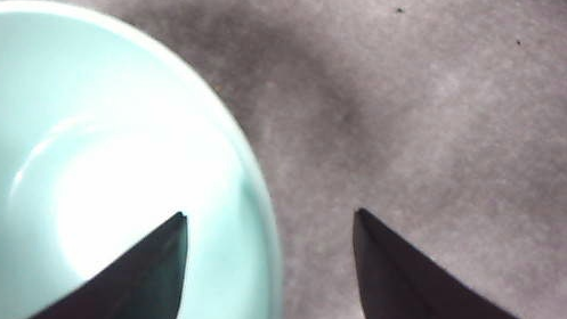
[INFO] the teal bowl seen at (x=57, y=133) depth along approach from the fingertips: 42 millimeters
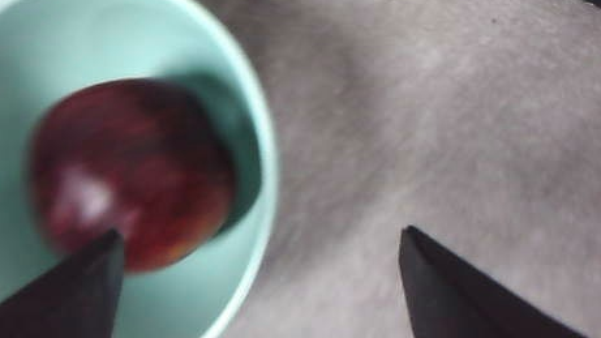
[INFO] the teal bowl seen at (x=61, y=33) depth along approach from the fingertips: 85 millimeters
